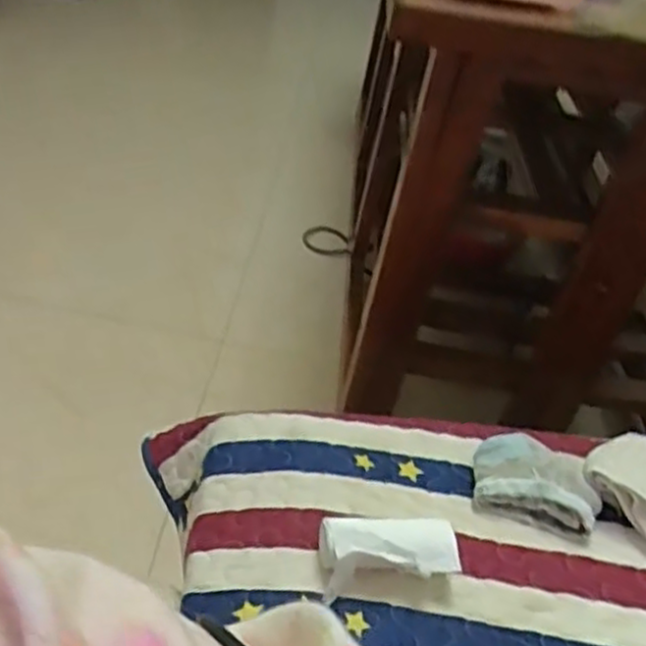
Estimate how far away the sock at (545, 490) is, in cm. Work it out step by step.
Edge pixels: (472, 461), (602, 499)
True size ≈ 10.5 cm
Size in pixels = sqrt((602 - 472)^2 + (499 - 461)^2) = 135 px
Focal length ≈ 750 px
Distance = focal length * true size / size in pixels = 750 * 10.5 / 135 = 58.3 cm
